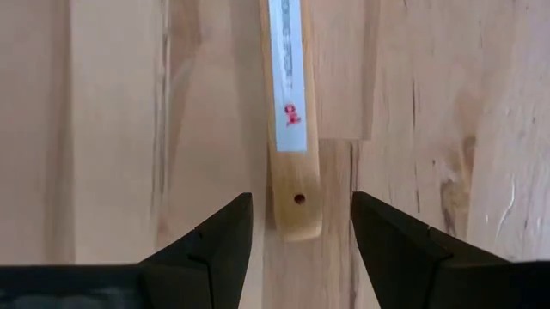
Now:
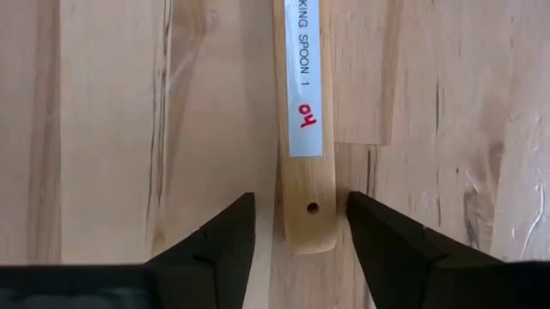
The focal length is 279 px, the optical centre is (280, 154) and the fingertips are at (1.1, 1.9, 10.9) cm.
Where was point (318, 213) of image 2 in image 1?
[304, 204]
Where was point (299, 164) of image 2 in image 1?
[286, 159]
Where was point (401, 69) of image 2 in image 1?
[379, 69]
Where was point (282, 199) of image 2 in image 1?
[272, 192]
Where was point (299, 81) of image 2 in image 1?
[284, 84]
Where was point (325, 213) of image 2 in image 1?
[310, 203]
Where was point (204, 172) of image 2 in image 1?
[204, 171]
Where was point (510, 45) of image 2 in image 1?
[480, 46]
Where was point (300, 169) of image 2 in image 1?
[287, 163]
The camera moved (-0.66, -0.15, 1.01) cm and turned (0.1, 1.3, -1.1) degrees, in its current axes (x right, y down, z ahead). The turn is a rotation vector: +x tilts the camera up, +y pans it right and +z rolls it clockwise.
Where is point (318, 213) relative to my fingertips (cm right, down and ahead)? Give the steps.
Match in image 1: (304, 204)
Lens distortion: small
Without the rotation = (304, 204) rotated by (-0.1, -1.3, 1.1) degrees = (297, 205)
Parallax in x = 297 - 318 = -21 px
Pixels from centre = 297 - 280 = 17 px
Depth = (focal length · move right - pixels from centre · move ahead) / parallax = (279 · (-0.66) - 17 · 1.01) / (-21) = (-184.14 - 17.17) / (-21) = -201.31 / (-21) = 9.6 cm
Right of the camera = (x - centre x) · depth / focal length = (318 - 280) · 9.6 / 279 = 1.3 cm
Down from the camera = (y - centre y) · depth / focal length = (213 - 154) · 9.6 / 279 = 2.0 cm
Offset = (right, down, depth) - fingertips = (1.3, 2.0, 9.6) - (1.1, 1.9, 10.9) = (0.2, 0.1, -1.3) cm
Between the fingers? yes
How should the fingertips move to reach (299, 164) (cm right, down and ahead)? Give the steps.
Match in image 1: (286, 159)
Lens distortion: small
Without the rotation = (286, 159) rotated by (-0.1, -1.3, 1.1) degrees = (280, 160)
Parallax in x = 280 - 299 = -19 px
Pixels from centre = 280 - 280 = 0 px
Depth = (focal length · move right - pixels from centre · move ahead) / parallax = (279 · (-0.66) - 0 · 1.01) / (-19) = (-184.14 - 0) / (-19) = -184.14 / (-19) = 9.7 cm
Right of the camera = (x - centre x) · depth / focal length = (299 - 280) · 9.7 / 279 = 0.7 cm
Down from the camera = (y - centre y) · depth / focal length = (164 - 154) · 9.7 / 279 = 0.3 cm
Offset = (right, down, depth) - fingertips = (0.7, 0.3, 9.7) - (1.1, 1.9, 10.9) = (-0.4, -1.6, -1.2) cm
Between the fingers? no
